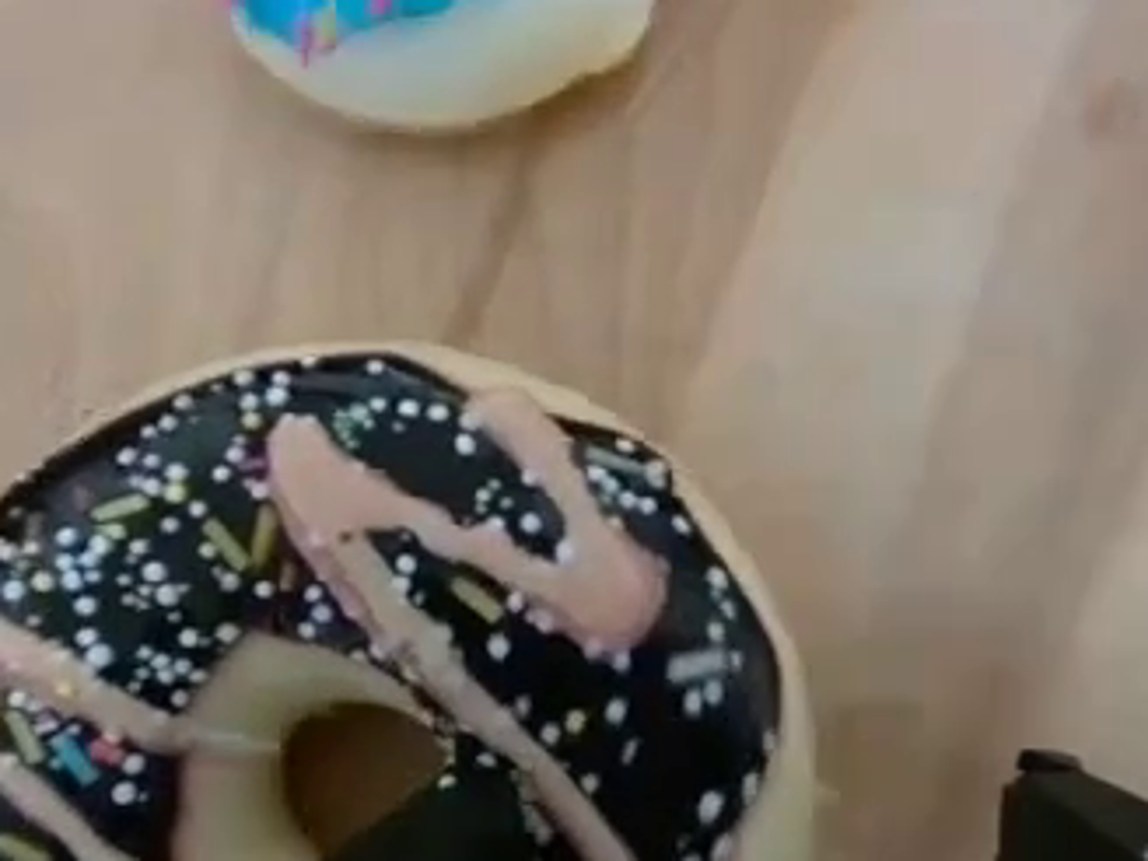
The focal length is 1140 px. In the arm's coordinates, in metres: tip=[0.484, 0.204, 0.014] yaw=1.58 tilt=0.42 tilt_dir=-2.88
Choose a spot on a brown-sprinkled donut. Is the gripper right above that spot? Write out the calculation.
Brown-sprinkled donut: pixel (369, 526)
Spot straight below the gripper: (759, 792)
Offset right in the picture ≈ -0.031 m
Offset up in the picture ≈ 0.023 m
Picture right, in the arm's axes = (cos(yaw), sin(yaw)) = (cos(1.58), sin(1.58)) = (-0.009, 1.000)
Picture up, in the arm's axes = (-sin(yaw), cos(yaw)) = (-1.000, -0.009)
Move = offset right · picture right + offset up · picture up = -0.031 · (-0.009, 1.000) + 0.023 · (-1.000, -0.009) = (-0.023, -0.031) m
Target = tip + move = (0.484, 0.204) + (-0.023, -0.031) = (0.461, 0.173) m
Length of the move = √((-0.023)² + (-0.031)²) = 0.039 m
Lined up (within 0.02 m)? 0.039 ≥ 0.02, so no
